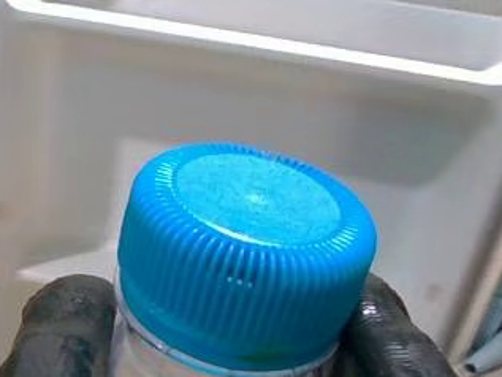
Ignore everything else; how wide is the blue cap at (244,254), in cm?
3 cm
